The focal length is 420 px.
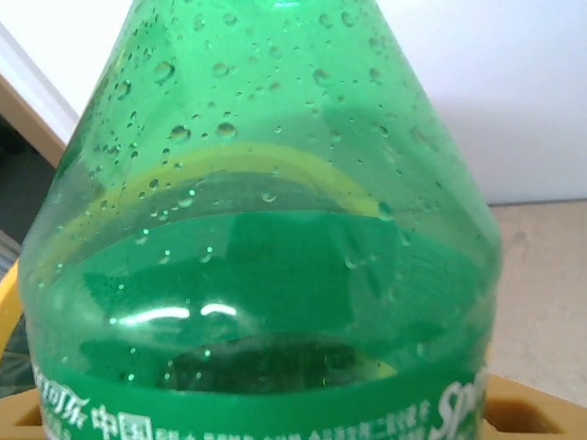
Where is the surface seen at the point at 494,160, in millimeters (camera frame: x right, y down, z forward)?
(249, -73, 517)

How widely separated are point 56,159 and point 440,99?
575mm

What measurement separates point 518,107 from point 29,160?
2.923 meters

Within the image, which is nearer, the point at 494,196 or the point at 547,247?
the point at 547,247

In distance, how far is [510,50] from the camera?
405 mm

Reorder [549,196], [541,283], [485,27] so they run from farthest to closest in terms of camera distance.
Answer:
[549,196] → [541,283] → [485,27]

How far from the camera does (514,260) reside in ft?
1.665

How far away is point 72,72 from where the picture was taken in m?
0.519

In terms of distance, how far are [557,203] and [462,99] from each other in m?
0.207

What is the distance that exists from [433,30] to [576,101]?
17.4 cm

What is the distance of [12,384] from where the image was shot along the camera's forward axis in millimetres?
263

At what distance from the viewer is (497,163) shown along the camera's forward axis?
0.519 m

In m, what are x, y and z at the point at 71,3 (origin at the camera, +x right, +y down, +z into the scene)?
(-0.240, -0.234, 0.442)

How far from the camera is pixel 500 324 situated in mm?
466

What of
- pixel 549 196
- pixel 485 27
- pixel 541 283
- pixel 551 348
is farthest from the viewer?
pixel 549 196

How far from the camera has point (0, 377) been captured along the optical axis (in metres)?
0.257

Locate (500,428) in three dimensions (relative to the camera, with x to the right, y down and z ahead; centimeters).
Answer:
(3.3, 3.3, 6.6)

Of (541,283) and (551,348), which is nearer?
(551,348)

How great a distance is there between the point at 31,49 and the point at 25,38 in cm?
1.4

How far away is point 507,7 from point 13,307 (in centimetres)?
46.8

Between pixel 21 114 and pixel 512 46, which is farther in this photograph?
pixel 21 114

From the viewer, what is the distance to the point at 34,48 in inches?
19.59

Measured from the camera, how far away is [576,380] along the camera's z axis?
41.3 cm
